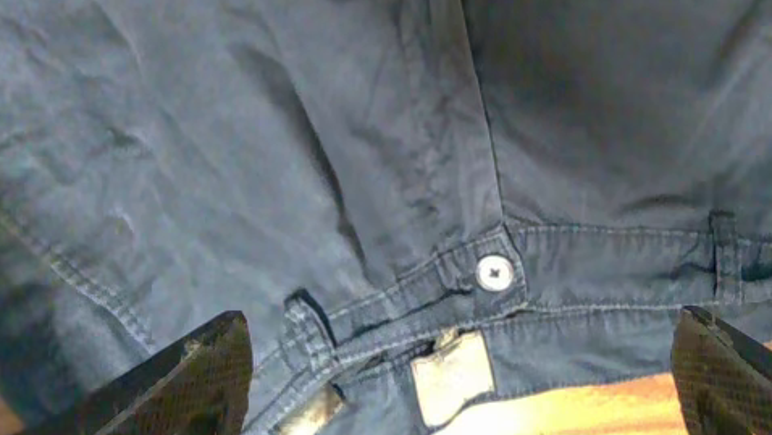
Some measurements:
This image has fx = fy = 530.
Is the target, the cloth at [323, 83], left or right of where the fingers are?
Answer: left
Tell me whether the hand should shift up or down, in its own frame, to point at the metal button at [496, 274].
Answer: down
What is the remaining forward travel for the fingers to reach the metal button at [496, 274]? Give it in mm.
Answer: 135 mm
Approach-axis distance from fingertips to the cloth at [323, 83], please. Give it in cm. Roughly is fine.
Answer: 17 cm
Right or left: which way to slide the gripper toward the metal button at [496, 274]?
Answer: right
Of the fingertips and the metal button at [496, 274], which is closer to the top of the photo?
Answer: the metal button at [496, 274]
